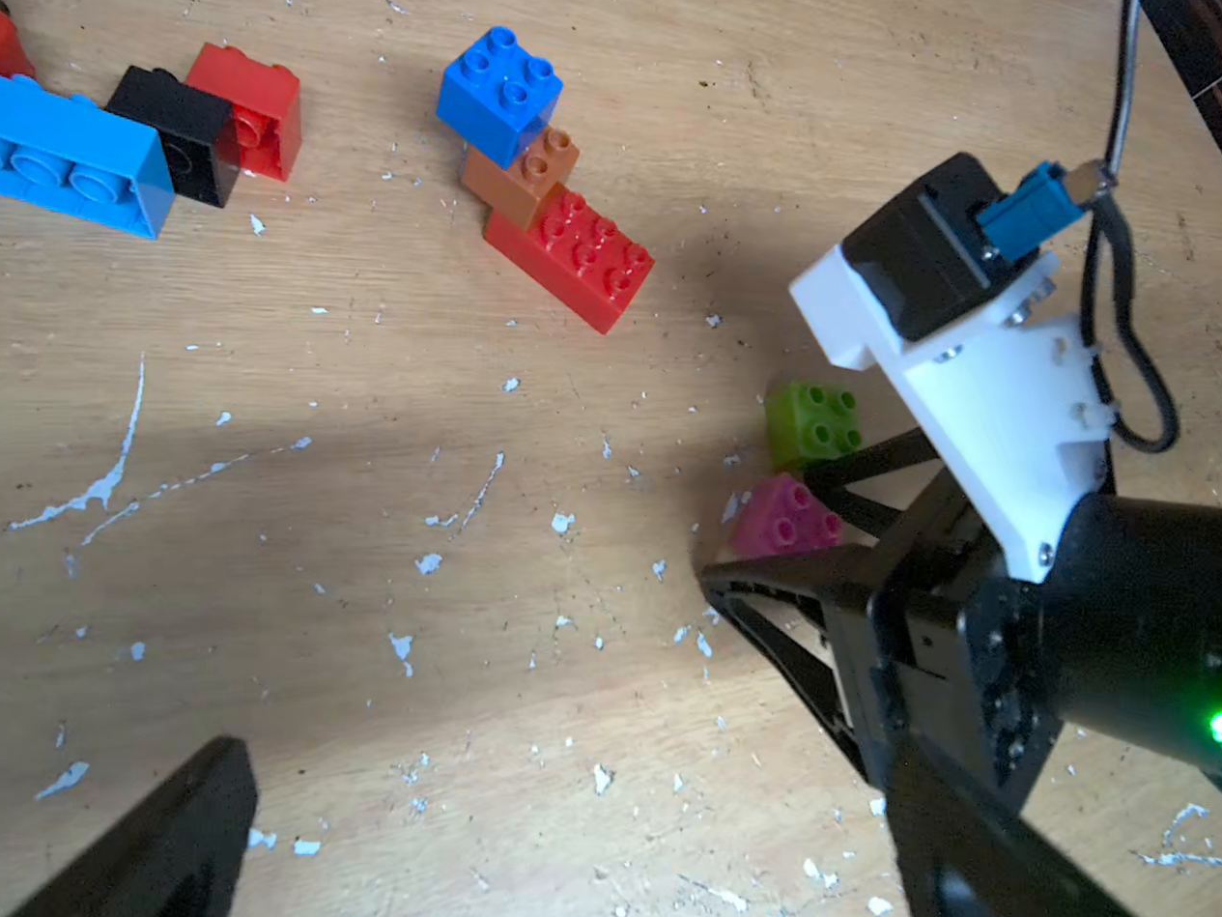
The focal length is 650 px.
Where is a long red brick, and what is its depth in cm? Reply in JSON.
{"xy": [569, 259], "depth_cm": 25.6}
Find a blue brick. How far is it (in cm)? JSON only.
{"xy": [497, 88], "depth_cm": 22.1}
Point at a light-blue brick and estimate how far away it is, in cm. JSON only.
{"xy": [32, 147], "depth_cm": 18.9}
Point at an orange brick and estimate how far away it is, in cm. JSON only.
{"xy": [523, 173], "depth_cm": 23.5}
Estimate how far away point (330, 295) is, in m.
0.238
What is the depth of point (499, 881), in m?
0.194
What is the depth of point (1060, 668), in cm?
15.3
